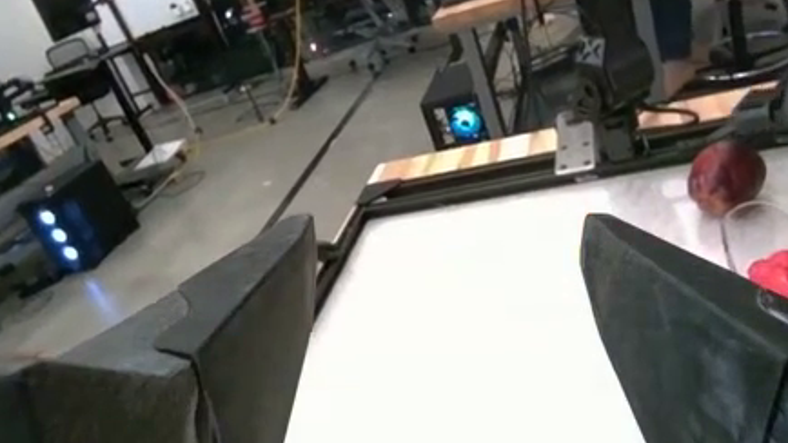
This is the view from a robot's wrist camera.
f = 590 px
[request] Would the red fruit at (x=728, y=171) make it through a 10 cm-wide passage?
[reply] Yes
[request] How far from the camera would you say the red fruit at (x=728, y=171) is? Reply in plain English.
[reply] From the viewpoint of this photo, the red fruit at (x=728, y=171) is 58.7 cm away.
